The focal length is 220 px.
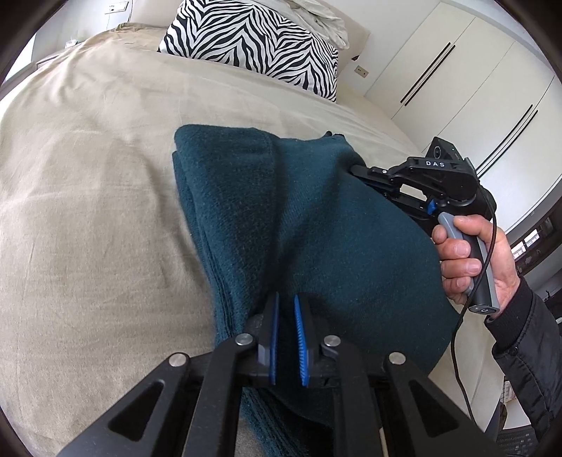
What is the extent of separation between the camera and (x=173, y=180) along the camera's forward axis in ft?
0.461

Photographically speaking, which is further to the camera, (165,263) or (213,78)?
(213,78)

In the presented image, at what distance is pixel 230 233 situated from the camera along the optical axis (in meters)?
0.107

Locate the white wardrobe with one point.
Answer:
(456, 88)

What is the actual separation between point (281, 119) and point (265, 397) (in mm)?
307

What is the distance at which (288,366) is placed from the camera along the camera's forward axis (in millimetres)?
96

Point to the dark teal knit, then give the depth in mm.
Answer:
[281,211], 132 mm

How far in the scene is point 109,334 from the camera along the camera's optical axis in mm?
70

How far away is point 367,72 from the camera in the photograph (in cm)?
153.0

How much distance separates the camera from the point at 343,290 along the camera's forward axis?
12.4cm

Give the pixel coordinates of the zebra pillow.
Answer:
(253, 42)

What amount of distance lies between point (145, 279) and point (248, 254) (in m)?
0.057

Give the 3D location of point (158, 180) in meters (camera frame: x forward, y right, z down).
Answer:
(0.133, -0.088, -0.045)

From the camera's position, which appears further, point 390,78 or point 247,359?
point 390,78

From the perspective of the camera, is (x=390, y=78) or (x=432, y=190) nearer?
(x=432, y=190)

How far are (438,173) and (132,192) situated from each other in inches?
9.63

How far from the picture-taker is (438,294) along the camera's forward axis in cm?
14.2

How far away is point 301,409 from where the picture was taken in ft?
0.280

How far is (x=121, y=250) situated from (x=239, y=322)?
76 mm

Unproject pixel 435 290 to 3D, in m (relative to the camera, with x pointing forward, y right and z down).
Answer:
(0.142, 0.127, 0.039)
